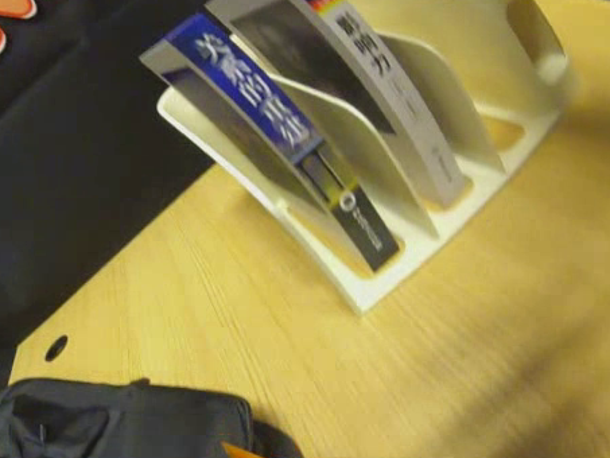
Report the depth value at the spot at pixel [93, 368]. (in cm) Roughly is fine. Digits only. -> 47
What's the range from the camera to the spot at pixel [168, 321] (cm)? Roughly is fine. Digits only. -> 47
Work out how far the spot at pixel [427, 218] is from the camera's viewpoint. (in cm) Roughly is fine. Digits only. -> 33
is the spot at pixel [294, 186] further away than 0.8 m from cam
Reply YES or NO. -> NO
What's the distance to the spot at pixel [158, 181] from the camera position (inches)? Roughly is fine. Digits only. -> 27
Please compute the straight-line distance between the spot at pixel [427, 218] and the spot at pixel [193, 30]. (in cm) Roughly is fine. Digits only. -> 22
